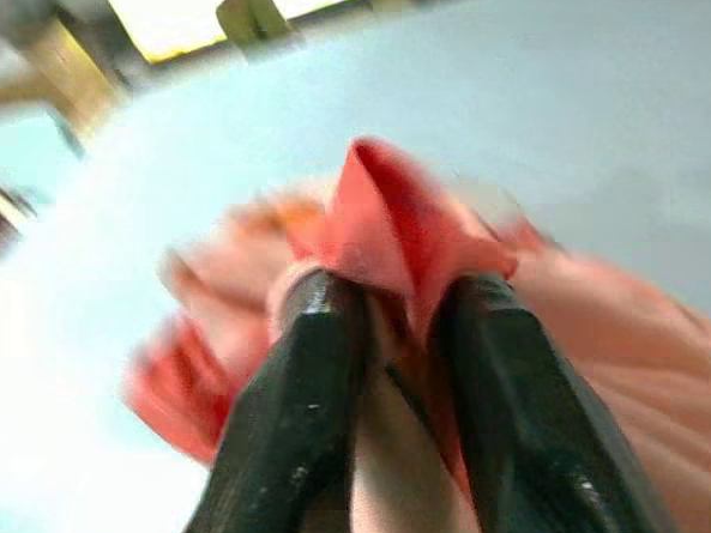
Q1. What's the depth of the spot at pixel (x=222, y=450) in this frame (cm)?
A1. approx. 6.3cm

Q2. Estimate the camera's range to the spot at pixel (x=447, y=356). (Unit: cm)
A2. approx. 8.1cm

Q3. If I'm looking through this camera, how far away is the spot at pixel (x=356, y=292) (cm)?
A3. approx. 8.0cm

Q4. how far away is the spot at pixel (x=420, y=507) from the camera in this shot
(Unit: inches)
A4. approx. 3.1in

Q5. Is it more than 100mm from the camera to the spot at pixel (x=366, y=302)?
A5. no

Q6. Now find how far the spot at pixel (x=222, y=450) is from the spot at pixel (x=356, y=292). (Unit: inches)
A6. approx. 1.2in

